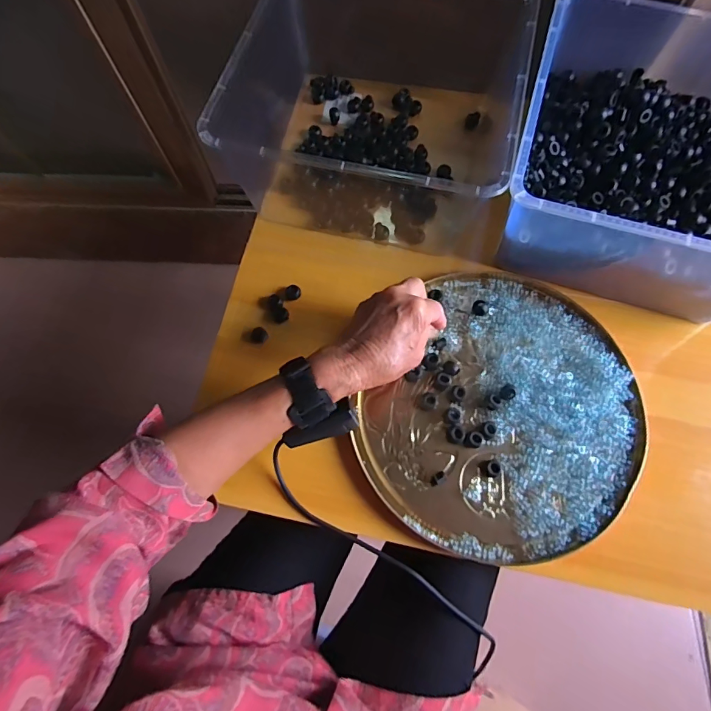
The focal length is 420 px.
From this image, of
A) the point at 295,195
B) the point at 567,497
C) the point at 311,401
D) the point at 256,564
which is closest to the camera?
the point at 311,401

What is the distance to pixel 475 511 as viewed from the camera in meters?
0.42

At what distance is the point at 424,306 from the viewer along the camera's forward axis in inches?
14.44

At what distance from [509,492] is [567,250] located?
0.25 metres

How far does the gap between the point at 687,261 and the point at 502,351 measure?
0.19 m

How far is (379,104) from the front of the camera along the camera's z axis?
0.58 meters

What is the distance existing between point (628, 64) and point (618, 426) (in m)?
0.45

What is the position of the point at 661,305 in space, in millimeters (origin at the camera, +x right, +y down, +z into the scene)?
(338, -57, 472)

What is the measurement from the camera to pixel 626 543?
0.43 metres

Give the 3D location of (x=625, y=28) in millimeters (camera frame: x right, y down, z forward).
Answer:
(325, -396, 504)

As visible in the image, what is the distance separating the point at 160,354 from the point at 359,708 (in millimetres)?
1053

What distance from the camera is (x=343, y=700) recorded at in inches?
14.97

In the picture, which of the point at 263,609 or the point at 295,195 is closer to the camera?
the point at 263,609

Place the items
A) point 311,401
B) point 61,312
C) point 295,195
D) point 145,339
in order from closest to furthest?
1. point 311,401
2. point 295,195
3. point 61,312
4. point 145,339

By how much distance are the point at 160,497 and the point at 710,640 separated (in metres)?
1.05

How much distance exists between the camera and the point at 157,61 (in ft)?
2.55

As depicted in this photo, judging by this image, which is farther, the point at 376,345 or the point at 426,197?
the point at 426,197

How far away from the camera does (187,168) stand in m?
1.00

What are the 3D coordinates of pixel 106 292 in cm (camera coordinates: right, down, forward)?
(-62.7, -16.0, 104.4)

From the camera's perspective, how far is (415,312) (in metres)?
0.36

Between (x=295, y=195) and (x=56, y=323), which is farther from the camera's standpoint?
(x=56, y=323)

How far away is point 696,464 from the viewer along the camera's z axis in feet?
1.41

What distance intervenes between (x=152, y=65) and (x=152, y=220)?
1.543 feet
